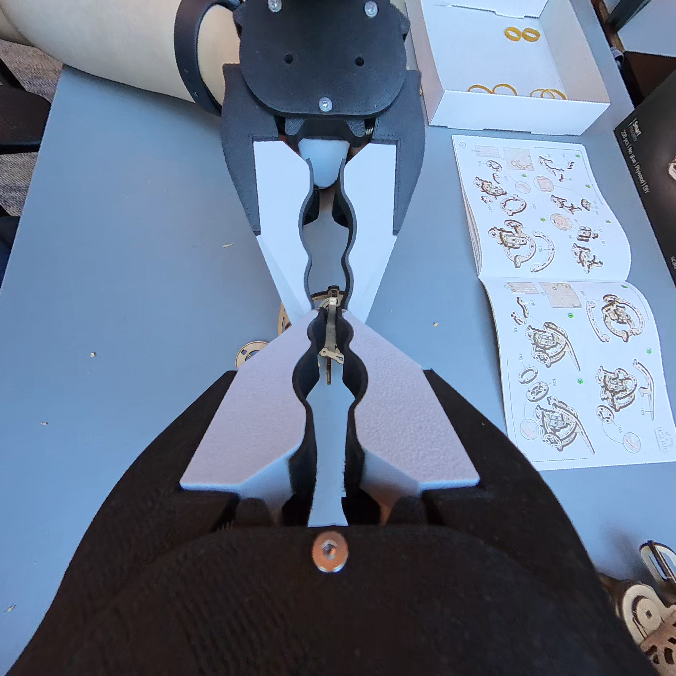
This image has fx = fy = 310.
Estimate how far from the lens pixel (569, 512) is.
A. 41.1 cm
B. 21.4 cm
B
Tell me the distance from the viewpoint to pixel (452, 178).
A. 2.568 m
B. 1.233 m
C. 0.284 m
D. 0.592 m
C
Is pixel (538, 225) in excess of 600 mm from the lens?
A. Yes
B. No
B
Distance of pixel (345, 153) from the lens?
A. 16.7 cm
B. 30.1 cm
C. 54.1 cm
A
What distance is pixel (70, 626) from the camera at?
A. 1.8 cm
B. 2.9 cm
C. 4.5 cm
C
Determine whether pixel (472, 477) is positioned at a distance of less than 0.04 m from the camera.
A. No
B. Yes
A
